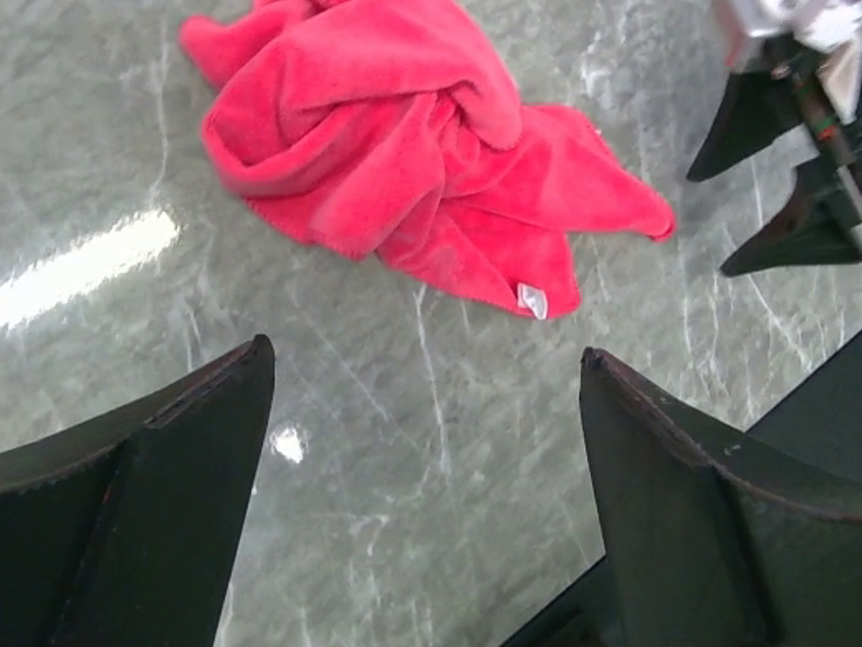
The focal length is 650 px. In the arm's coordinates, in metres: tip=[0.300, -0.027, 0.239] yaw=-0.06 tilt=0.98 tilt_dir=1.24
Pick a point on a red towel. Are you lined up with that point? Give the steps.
Red towel: pixel (371, 128)
Going straight down, the gripper lands at: (290, 330)
Gap right in the picture ≈ 0.026 m
Gap up in the picture ≈ 0.099 m
Picture right, in the arm's axes = (cos(yaw), sin(yaw)) = (cos(-0.06), sin(-0.06)) = (0.998, -0.060)
Picture up, in the arm's axes = (-sin(yaw), cos(yaw)) = (0.060, 0.998)
Move = gap right * picture right + gap up * picture up = 0.026 * (0.998, -0.060) + 0.099 * (0.060, 0.998) = (0.032, 0.097) m
New position = tip + move = (0.300, -0.027) + (0.032, 0.097) = (0.332, 0.070) m
Distance to move = sqrt(0.032^2 + 0.097^2) = 0.102 m
Lined up (within 0.02 m)? 0.102 >= 0.02, so no
